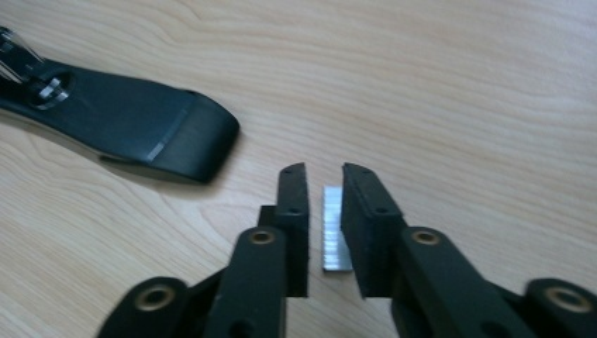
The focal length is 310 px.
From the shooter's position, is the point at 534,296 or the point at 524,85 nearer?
the point at 534,296

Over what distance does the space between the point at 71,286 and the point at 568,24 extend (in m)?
0.296

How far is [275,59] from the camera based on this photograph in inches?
7.35

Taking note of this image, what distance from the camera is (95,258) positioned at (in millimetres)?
139

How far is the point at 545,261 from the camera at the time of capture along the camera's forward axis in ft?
0.399

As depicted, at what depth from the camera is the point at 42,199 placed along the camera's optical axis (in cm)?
15.5

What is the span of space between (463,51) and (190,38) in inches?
6.73

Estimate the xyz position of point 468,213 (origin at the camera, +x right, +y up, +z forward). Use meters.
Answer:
(0.075, -0.019, 0.133)

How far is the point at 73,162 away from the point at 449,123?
0.200 meters

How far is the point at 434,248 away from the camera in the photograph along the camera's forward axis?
0.067 m

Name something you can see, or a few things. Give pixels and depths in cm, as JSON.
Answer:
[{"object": "short silver staple strip", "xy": [334, 233], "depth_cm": 10.9}]

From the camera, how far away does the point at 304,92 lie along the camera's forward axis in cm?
17.3

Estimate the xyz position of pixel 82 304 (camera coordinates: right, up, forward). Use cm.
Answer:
(-9.2, -5.8, 13.0)

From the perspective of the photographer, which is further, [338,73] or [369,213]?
[338,73]

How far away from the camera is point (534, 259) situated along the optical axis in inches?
4.82

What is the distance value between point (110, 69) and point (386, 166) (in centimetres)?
18.2

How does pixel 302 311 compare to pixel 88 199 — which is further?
pixel 88 199

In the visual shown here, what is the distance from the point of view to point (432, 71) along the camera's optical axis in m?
0.172
